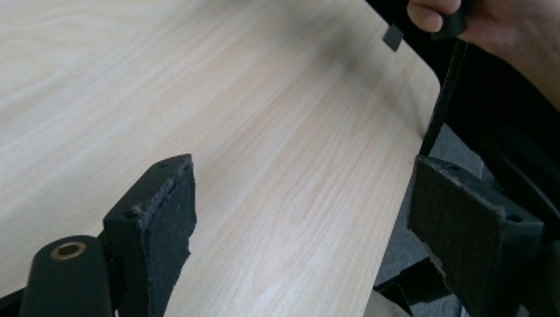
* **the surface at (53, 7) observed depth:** 19.7 cm
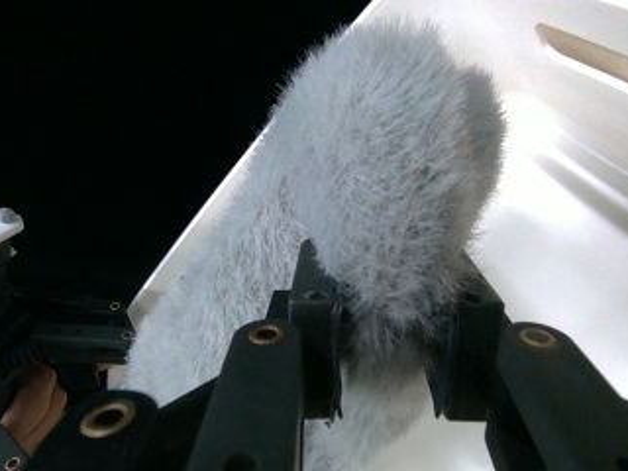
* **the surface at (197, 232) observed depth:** 23.9 cm
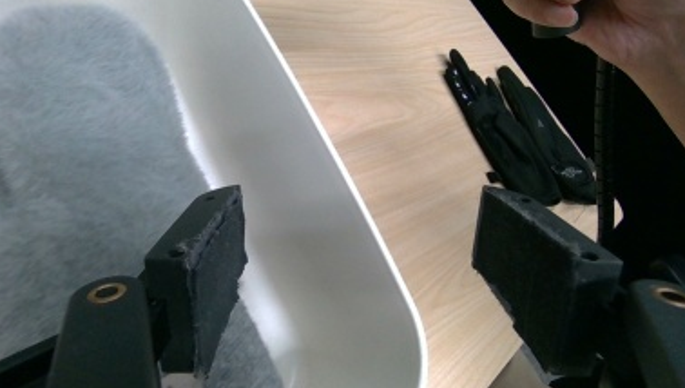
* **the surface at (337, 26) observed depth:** 40.6 cm
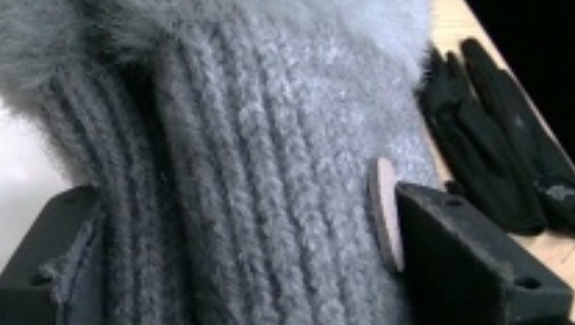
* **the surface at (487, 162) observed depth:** 52.0 cm
